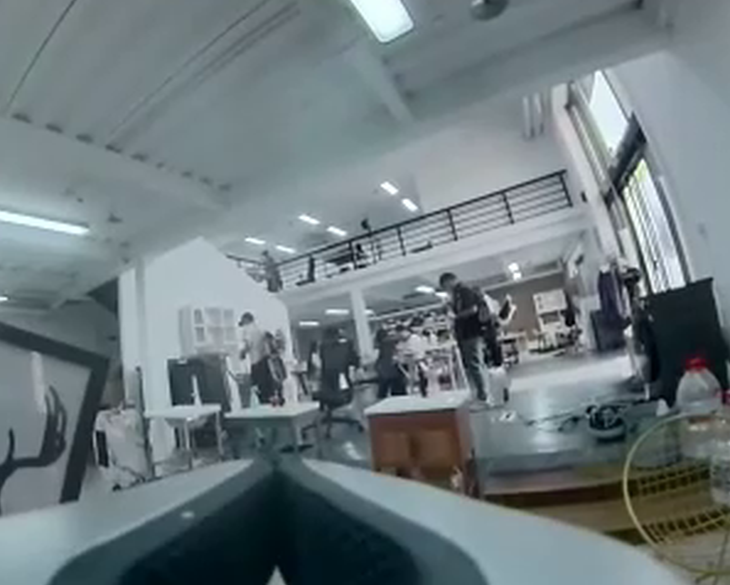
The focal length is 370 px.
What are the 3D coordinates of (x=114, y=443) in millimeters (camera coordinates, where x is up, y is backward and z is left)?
(-1781, -3394, 2742)

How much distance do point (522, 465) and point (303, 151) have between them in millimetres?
2948

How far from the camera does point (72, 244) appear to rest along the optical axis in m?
3.567

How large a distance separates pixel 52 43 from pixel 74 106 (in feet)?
1.860

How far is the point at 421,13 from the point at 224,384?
4090 millimetres

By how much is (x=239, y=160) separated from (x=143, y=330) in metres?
2.433

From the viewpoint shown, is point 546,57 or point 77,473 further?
point 546,57

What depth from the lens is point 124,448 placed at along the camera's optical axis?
3.474 metres

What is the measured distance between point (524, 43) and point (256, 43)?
6.114 ft

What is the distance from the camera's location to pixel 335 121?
109.84 inches

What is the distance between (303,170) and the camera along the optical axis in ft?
10.109

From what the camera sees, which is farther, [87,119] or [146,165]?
[146,165]

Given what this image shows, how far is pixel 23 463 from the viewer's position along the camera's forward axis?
20.7cm

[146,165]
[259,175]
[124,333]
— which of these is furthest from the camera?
[124,333]

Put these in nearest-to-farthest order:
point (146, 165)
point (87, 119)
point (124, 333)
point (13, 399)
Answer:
1. point (13, 399)
2. point (87, 119)
3. point (146, 165)
4. point (124, 333)

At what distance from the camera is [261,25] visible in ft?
5.523

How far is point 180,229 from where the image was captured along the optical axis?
3637 mm

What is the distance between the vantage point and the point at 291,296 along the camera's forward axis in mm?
6008

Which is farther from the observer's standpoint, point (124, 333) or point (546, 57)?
point (124, 333)

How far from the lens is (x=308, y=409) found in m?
2.873

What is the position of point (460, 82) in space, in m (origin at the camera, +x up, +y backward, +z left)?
(1.515, -2.531, -0.755)

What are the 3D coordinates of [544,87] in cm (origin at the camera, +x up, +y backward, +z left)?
(144.3, -245.0, -135.6)

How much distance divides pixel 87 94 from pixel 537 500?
11.959ft
